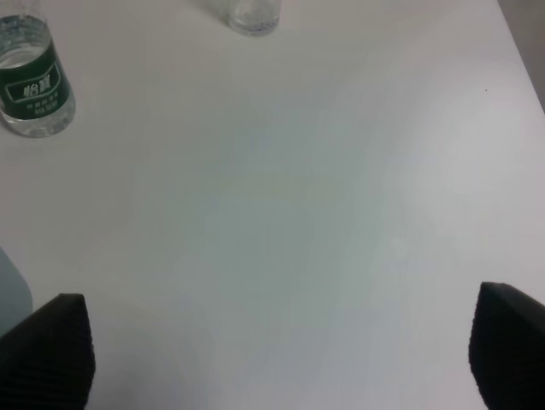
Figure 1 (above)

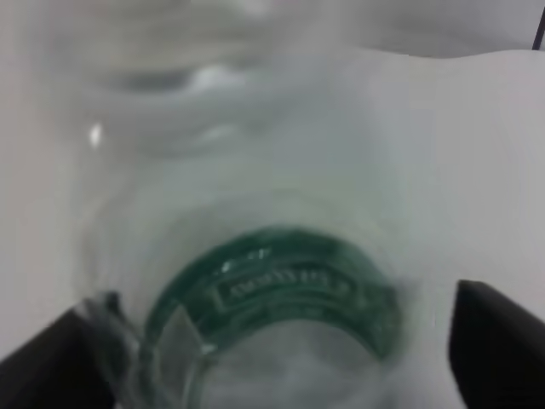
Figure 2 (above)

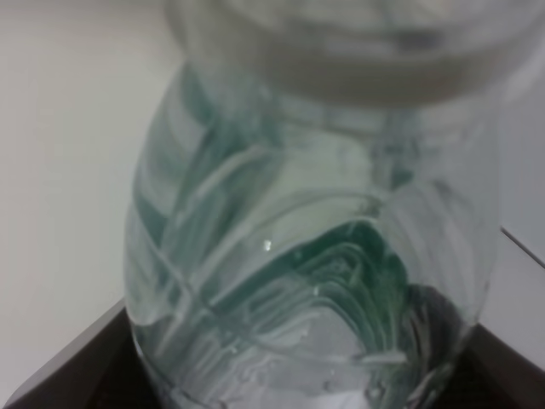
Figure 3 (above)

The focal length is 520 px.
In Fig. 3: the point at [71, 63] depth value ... 21.0 cm
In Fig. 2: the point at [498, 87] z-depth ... 31.7 cm
